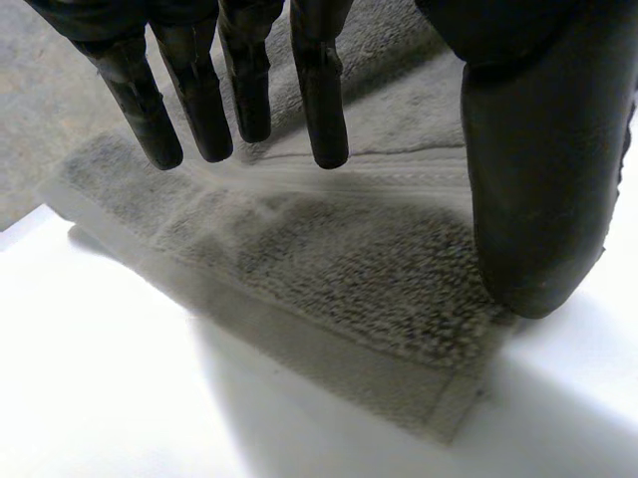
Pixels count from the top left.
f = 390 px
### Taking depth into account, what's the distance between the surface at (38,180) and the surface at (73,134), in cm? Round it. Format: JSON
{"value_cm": 8}

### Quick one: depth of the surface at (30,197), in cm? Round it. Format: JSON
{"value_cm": 56}

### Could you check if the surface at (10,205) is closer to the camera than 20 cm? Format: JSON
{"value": false}

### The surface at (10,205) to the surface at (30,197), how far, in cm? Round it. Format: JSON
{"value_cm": 3}

